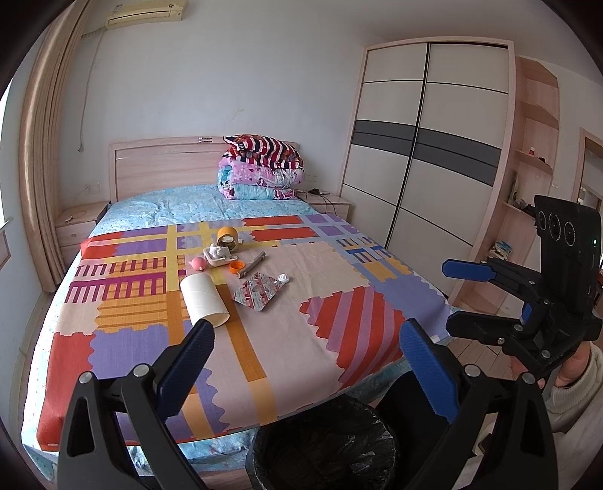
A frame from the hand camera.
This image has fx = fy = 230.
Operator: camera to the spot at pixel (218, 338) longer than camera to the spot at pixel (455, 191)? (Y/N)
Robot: N.
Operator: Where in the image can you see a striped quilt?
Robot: (264, 149)
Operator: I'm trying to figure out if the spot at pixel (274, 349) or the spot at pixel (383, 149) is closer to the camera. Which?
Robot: Between the spot at pixel (274, 349) and the spot at pixel (383, 149), the one more in the foreground is the spot at pixel (274, 349).
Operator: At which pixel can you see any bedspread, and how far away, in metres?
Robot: (338, 263), 0.53 metres
